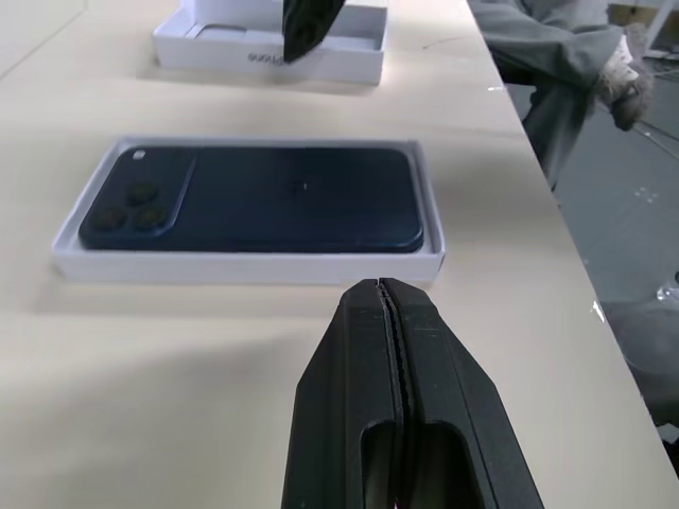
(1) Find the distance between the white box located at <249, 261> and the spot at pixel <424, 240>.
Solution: Approximately 7.8 centimeters.
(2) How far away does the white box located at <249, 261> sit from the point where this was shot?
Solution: Approximately 17.5 centimeters.
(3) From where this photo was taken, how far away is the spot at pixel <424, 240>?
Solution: Approximately 19.0 centimeters.
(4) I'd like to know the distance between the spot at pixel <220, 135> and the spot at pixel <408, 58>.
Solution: Approximately 18.7 centimeters.
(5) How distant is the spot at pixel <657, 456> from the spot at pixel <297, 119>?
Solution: Approximately 25.4 centimeters.
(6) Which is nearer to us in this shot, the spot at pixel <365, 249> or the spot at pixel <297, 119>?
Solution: The spot at pixel <365, 249>.
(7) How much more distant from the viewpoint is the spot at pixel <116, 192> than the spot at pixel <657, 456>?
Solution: Approximately 4.0 centimeters.
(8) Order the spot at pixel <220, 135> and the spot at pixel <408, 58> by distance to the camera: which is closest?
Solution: The spot at pixel <220, 135>.
